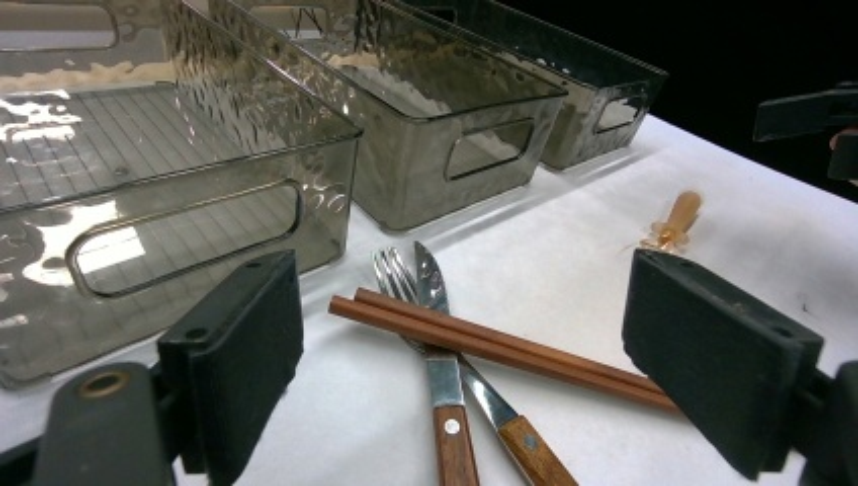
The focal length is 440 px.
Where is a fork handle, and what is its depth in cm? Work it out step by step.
Location: (456, 464)
Edges: (437, 448), (469, 444)
Apparent span = √((469 − 437)² + (448 − 444)²) = 32 px
Physical span ≈ 1.2 cm
Distance = focal length × physical span / apparent span = 440 × 1.2 / 32 = 16.5 cm
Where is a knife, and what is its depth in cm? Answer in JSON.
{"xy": [537, 460], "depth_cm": 16.3}
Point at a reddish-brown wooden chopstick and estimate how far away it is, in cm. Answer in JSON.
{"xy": [512, 351], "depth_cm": 19.9}
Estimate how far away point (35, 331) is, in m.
0.146
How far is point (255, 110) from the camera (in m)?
0.273
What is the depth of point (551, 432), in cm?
18.7
